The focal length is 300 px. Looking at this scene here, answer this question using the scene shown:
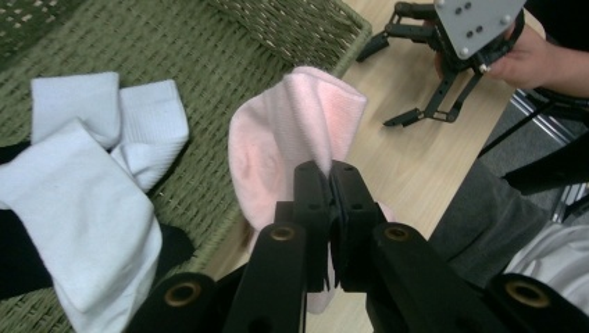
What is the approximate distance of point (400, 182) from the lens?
34.0cm

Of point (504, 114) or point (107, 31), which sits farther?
point (504, 114)

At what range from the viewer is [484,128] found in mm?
379

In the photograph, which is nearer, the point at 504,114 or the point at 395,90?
the point at 395,90

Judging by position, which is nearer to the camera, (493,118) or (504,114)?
(493,118)

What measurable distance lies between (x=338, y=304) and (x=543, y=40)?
1.080 feet

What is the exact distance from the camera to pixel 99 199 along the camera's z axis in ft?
0.79

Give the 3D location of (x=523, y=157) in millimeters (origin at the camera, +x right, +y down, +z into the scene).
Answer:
(944, -38, 1238)

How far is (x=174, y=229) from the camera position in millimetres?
263

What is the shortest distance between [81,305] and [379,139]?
31.0cm

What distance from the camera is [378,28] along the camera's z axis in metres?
0.37

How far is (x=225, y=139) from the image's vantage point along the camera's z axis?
0.975 ft

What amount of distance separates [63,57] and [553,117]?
1.68 metres

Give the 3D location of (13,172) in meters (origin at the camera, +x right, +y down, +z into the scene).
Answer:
(-0.217, 0.005, 0.230)

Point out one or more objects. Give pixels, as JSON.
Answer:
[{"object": "pink sock", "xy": [295, 136]}]

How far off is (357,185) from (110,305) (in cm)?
23.6

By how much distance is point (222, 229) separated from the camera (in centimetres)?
17.5

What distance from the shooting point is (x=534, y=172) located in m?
0.54
